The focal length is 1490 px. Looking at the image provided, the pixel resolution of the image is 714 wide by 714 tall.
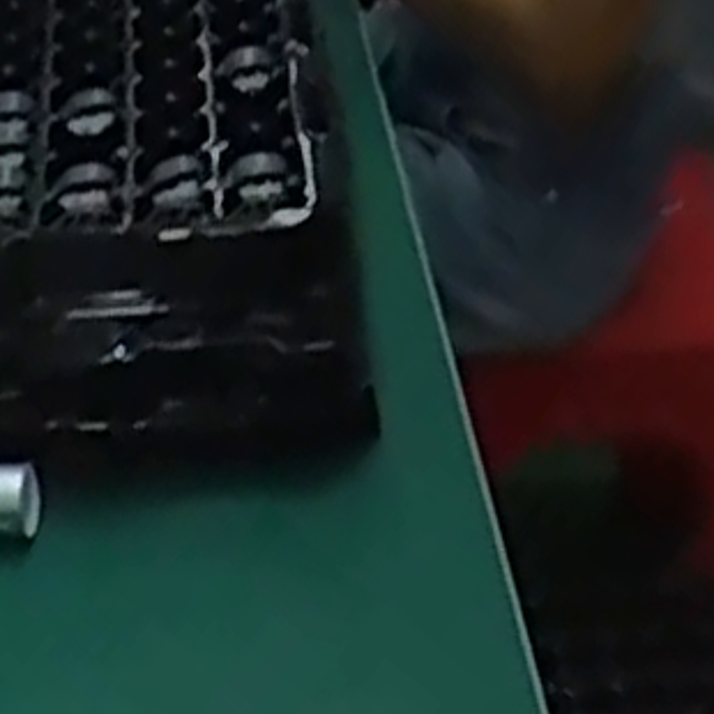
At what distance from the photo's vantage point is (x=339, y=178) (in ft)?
2.49

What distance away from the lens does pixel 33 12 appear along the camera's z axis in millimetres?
826

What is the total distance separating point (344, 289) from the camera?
0.70m

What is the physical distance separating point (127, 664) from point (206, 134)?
0.856 feet

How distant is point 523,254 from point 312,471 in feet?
1.57

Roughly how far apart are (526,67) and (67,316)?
50.3 cm

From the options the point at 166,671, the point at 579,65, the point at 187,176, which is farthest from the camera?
the point at 579,65

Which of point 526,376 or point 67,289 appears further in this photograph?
point 526,376

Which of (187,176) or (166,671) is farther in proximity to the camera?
(187,176)

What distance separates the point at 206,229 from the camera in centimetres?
67.8

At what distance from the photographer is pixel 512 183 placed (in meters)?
1.11

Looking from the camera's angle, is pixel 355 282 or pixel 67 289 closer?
pixel 67 289

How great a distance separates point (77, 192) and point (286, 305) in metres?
0.11

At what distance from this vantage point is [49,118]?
2.423 feet

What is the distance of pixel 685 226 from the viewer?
1.18m

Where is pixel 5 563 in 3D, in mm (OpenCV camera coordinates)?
(-143, 85, 628)

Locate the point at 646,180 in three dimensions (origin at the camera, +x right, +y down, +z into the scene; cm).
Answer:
(21.6, -13.2, 111.9)

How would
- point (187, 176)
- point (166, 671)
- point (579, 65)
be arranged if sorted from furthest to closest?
1. point (579, 65)
2. point (187, 176)
3. point (166, 671)

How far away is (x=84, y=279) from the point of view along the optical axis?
2.132ft

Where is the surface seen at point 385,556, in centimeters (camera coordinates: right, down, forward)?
(1.2, 8.6, 64.1)

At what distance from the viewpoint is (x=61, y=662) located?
0.62 meters

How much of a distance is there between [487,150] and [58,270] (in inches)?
20.91

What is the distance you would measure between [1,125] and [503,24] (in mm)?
408
